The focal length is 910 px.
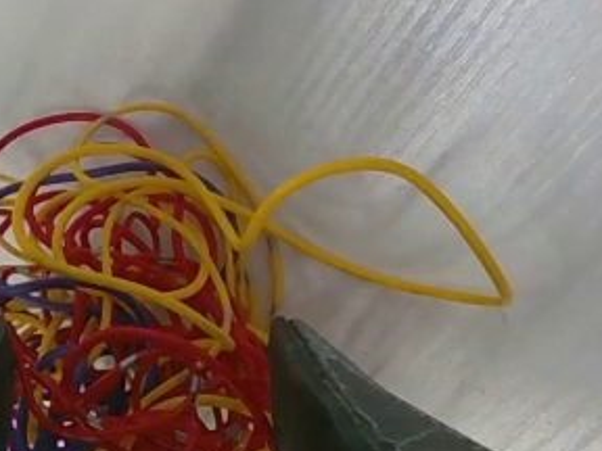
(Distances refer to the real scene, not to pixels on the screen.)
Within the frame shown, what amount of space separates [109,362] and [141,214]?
0.031 meters

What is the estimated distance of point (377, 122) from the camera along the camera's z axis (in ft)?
0.555

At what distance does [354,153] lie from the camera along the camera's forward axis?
0.565 ft

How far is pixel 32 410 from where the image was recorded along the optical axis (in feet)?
0.520

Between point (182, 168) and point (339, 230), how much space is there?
3.3cm

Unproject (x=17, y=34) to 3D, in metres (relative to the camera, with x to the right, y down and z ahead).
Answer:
(-0.064, -0.043, 0.197)

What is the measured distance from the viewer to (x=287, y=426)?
0.427 ft

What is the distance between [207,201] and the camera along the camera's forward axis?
17.4 cm

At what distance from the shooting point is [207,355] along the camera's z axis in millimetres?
161

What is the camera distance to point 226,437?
6.47 inches

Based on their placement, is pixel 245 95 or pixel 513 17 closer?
pixel 513 17

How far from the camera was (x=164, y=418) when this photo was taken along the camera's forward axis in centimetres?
15.9

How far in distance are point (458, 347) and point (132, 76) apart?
3.34 inches

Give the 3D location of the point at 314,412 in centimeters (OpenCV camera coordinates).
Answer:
(0.1, 2.3, 11.1)

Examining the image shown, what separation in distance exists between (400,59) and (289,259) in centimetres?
4.5

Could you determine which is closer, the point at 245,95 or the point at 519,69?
the point at 519,69

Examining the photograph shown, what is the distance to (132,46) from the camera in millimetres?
186

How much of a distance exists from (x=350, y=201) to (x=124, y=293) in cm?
4.6

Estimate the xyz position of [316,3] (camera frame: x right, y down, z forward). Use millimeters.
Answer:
(2, -41, 169)
